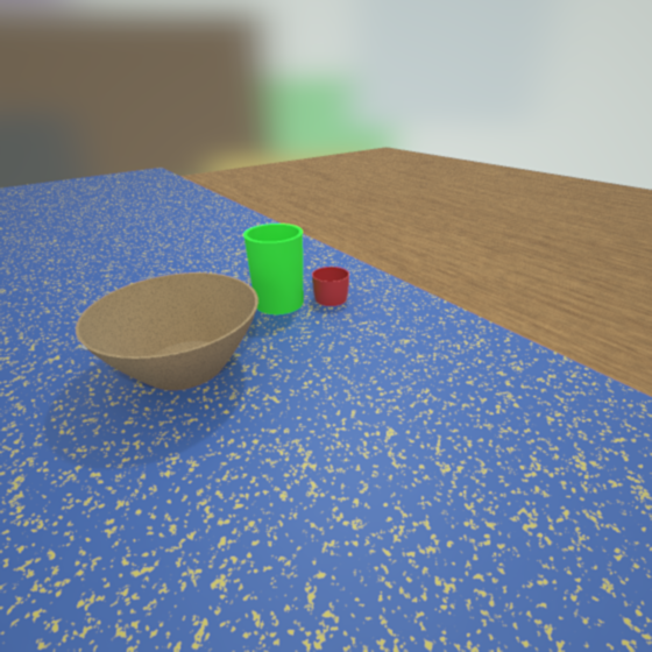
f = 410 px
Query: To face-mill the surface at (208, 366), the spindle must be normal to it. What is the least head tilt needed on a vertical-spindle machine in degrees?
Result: 57
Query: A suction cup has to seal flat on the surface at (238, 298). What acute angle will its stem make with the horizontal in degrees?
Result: 28
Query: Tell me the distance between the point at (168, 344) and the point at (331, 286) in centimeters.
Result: 20.7
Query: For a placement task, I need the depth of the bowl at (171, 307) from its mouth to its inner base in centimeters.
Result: 6.6
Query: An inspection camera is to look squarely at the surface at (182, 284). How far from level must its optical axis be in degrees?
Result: 24
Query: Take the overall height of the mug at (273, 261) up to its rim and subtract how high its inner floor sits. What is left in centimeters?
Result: 9.4
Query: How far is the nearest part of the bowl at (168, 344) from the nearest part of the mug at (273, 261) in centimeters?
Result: 4.5
